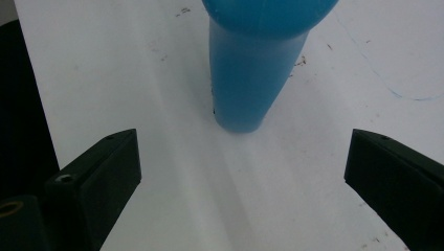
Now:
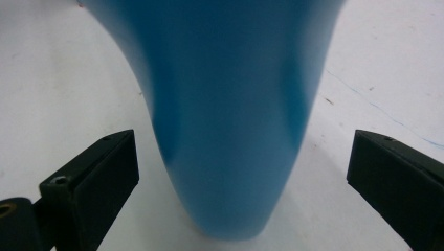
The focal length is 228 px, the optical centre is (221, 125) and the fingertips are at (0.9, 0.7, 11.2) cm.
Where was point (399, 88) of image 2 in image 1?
[391, 44]
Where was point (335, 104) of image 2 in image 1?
[334, 50]
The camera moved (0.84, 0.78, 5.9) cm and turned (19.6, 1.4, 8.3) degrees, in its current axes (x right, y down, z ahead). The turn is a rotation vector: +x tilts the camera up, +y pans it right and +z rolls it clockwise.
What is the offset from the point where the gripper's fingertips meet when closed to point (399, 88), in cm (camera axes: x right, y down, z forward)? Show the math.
In image 1: (391, 44)
Lens distortion: small
Without the rotation = (391, 44) rotated by (-19.6, -1.4, -8.3) degrees = (364, 105)
Parallax in x = 364 - 399 = -35 px
Pixels from centre = 364 - 221 = 143 px
Depth = (focal length * move right - pixels from centre * move ahead) / parallax = (228 * 0.84 - 143 * 5.9) / (-35) = (191.52 - 843.7) / (-35) = -652.18 / (-35) = 18.6 cm
Right of the camera = (x - centre x) * depth / focal length = (399 - 221) * 18.6 / 228 = 14.5 cm
Down from the camera = (y - centre y) * depth / focal length = (88 - 125) * 18.6 / 228 = -3.0 cm
From the fingertips = (right, down, depth) - fingertips = (14.5, -3.0, 18.6) - (0.9, 0.7, 11.2) = (13.6, -3.7, 7.4) cm
Would closing now pinch that exact spot? no
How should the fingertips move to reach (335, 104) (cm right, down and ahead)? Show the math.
In image 1: (334, 50)
Lens distortion: small
Without the rotation = (334, 50) rotated by (-19.6, -1.4, -8.3) degrees = (315, 117)
Parallax in x = 315 - 335 = -20 px
Pixels from centre = 315 - 221 = 94 px
Depth = (focal length * move right - pixels from centre * move ahead) / parallax = (228 * 0.84 - 94 * 5.9) / (-20) = (191.52 - 554.6) / (-20) = -363.08 / (-20) = 18.2 cm
Right of the camera = (x - centre x) * depth / focal length = (335 - 221) * 18.2 / 228 = 9.1 cm
Down from the camera = (y - centre y) * depth / focal length = (104 - 125) * 18.2 / 228 = -1.7 cm
From the fingertips = (right, down, depth) - fingertips = (9.1, -1.7, 18.2) - (0.9, 0.7, 11.2) = (8.2, -2.4, 7.0) cm
Would closing now pinch that exact spot? no
